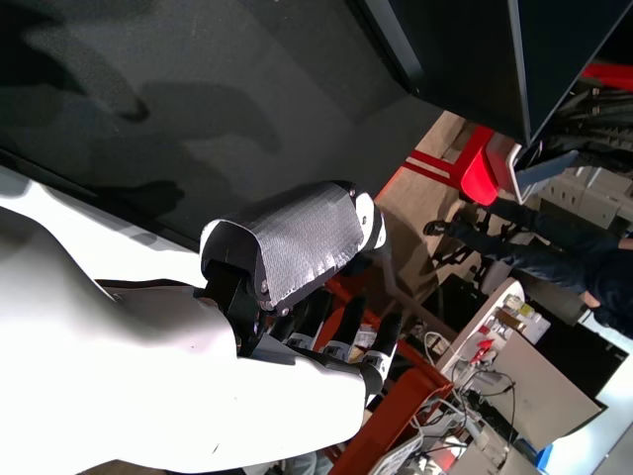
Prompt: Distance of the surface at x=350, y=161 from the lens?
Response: I'd say 34.8 cm.

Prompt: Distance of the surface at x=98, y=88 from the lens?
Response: I'd say 18.2 cm.

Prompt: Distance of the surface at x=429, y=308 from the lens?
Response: I'd say 301.1 cm.

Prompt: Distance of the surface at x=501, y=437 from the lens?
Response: I'd say 146.7 cm.

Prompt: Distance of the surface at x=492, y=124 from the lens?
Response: I'd say 31.0 cm.

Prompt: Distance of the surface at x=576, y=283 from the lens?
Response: I'd say 196.4 cm.

